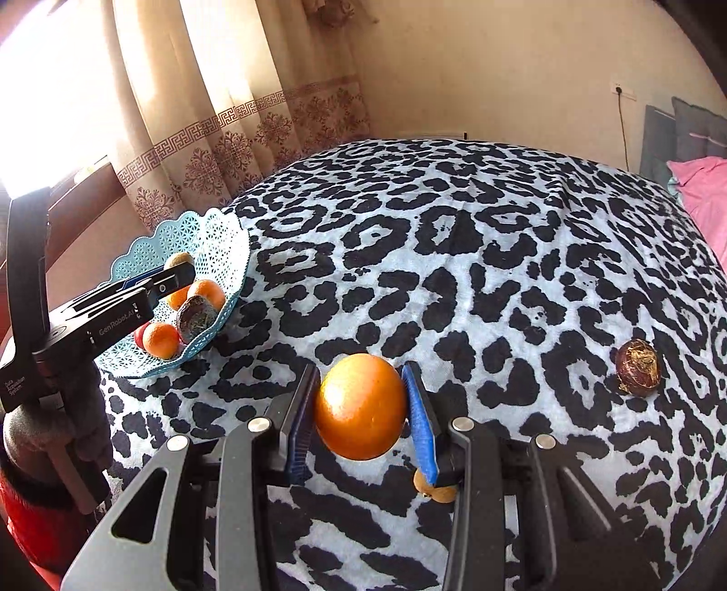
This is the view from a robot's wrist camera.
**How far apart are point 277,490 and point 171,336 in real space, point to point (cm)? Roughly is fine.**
17 cm

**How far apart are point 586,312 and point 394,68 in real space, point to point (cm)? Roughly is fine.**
162 cm

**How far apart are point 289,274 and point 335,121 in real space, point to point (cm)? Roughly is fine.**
130 cm

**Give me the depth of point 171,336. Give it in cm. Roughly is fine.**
21 cm

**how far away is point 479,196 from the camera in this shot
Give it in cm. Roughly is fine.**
29 cm

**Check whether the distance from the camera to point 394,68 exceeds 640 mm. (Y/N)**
Y

